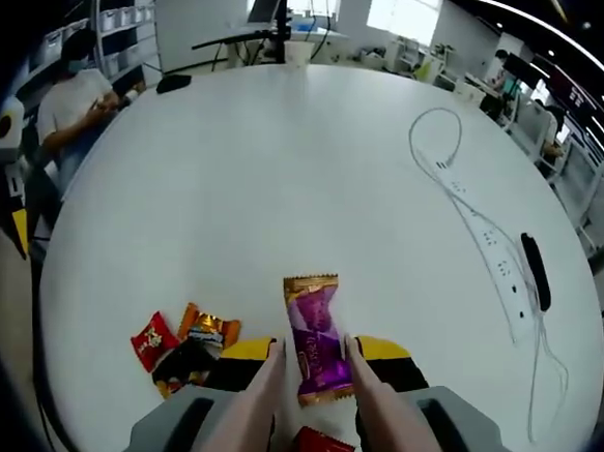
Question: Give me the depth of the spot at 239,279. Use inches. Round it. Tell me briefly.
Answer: It's about 6 inches away.

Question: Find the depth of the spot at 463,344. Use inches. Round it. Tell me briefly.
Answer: I'd estimate 5 inches.

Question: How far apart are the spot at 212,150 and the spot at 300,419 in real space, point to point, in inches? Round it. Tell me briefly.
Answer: Approximately 11 inches.

